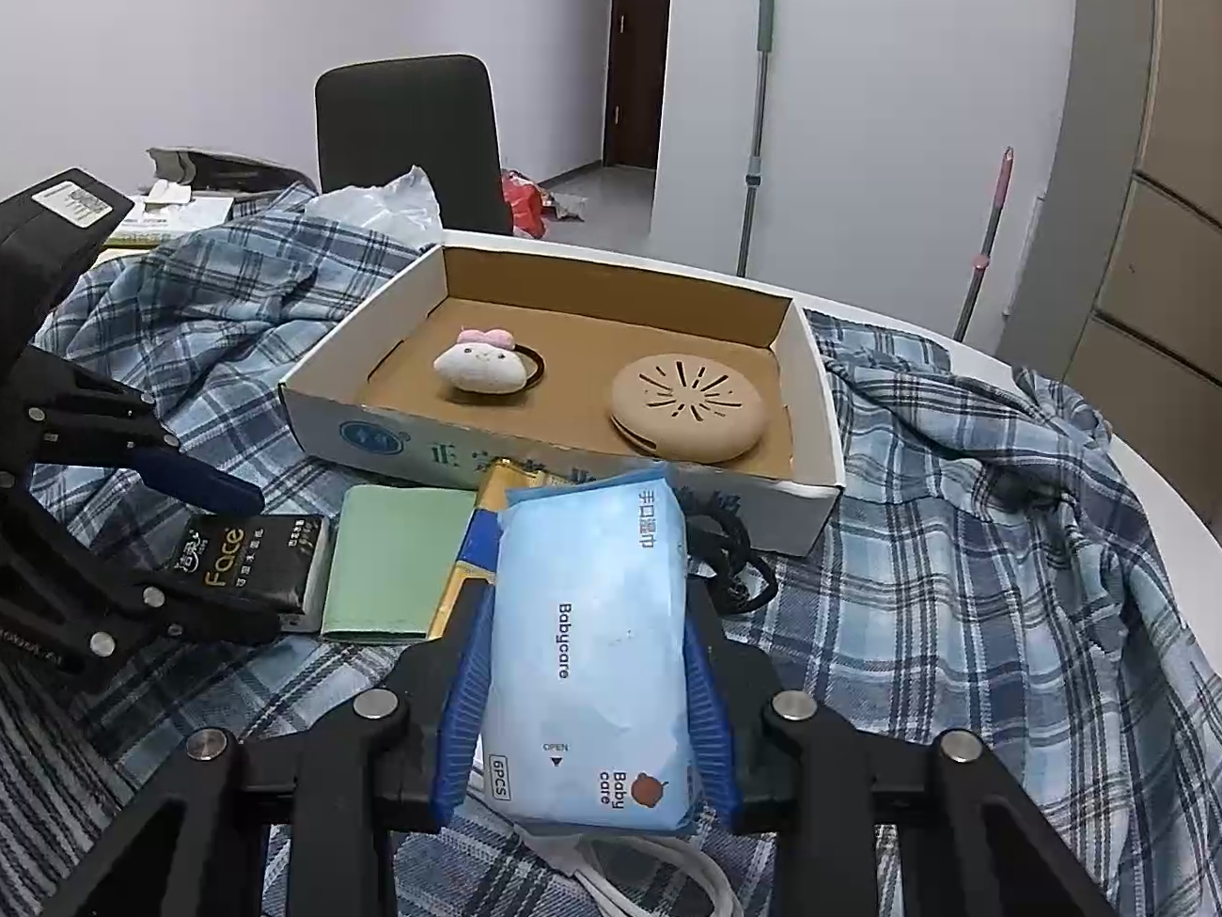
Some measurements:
**For grasp planning: is the width of the white plush toy less than 3 cm? Return a boolean.**
false

**Which direction in the image, down or up, should the blue plaid cloth located at 982,584 be moved toward the cardboard box located at 429,440?**
up

**Which way, left or right, should the blue plaid cloth located at 982,584 be dragged across the image to reach the cardboard box located at 429,440?**
left

**Within the camera frame, is the round tan cushion located at 680,406 situated up or down from the blue plaid cloth located at 982,584?**
up

**Relative to the white plush toy, tell me if the blue plaid cloth located at 982,584 is right or left in the image.**
right

**Toward the white plush toy, does the blue plaid cloth located at 982,584 need to move up or down in the image?**
up

